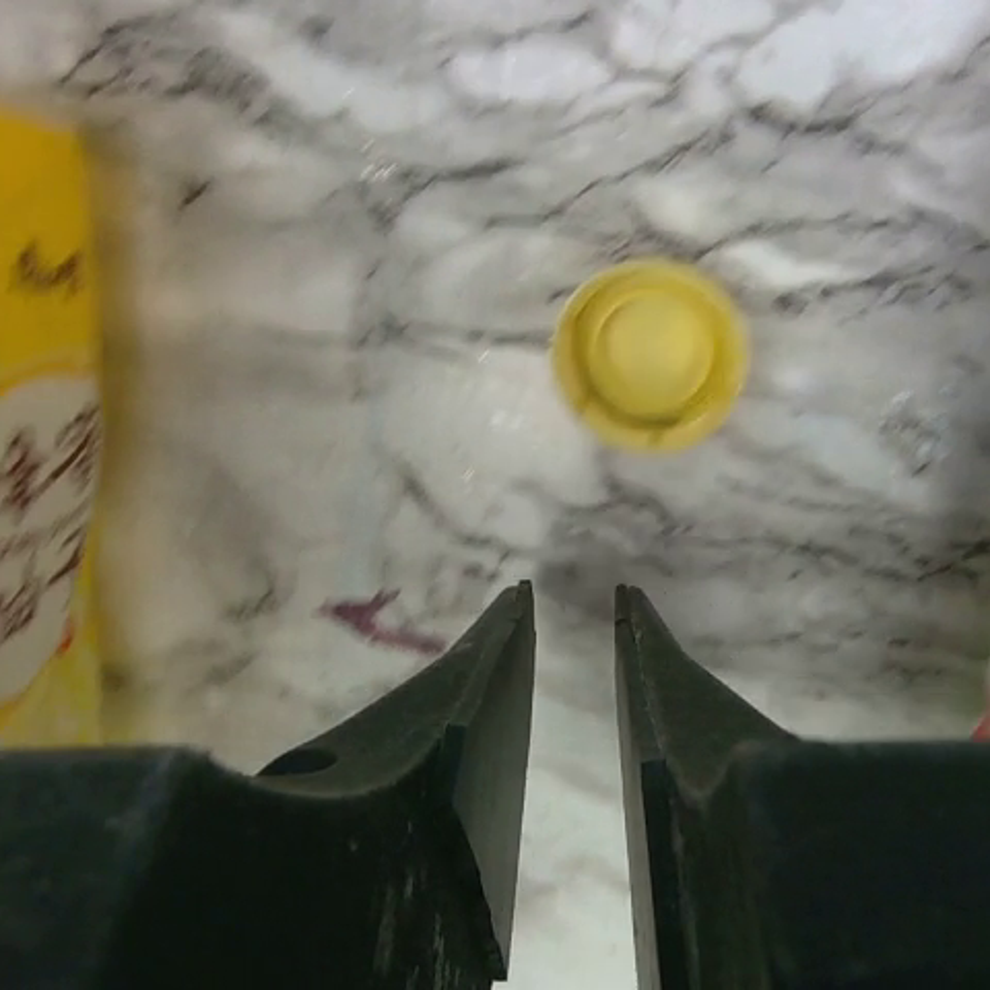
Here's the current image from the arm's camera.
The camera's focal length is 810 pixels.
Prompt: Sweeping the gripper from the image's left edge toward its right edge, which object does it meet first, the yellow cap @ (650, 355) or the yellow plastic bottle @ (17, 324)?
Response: the yellow plastic bottle

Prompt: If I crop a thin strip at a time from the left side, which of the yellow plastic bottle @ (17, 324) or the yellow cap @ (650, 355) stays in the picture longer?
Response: the yellow cap

